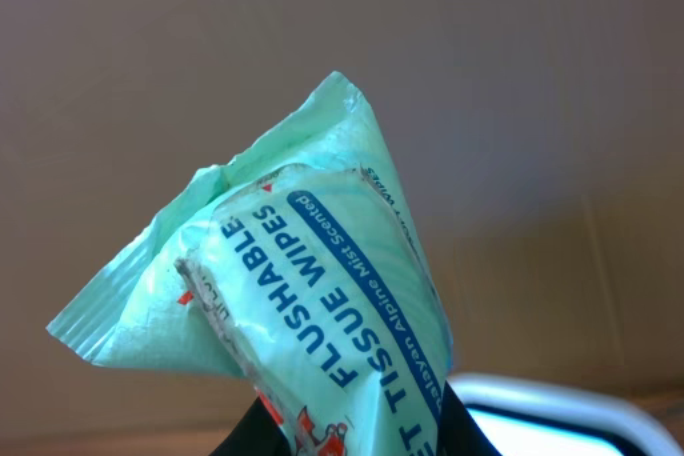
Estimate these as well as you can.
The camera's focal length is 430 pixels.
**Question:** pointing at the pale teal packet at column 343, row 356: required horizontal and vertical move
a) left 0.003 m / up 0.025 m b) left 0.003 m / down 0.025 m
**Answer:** a

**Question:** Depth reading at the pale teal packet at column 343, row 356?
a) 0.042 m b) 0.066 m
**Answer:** b

